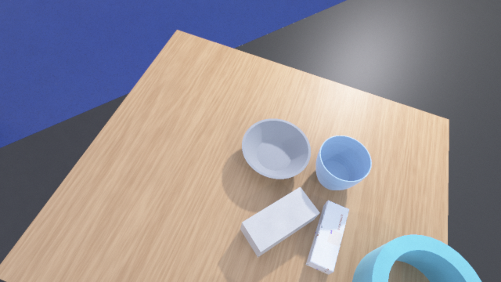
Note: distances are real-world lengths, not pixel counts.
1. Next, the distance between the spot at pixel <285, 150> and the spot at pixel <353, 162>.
approximately 81 mm
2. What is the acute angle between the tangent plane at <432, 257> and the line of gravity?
approximately 1 deg
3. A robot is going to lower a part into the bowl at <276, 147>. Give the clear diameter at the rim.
approximately 74 mm
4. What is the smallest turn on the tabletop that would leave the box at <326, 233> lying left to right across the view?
approximately 67 deg
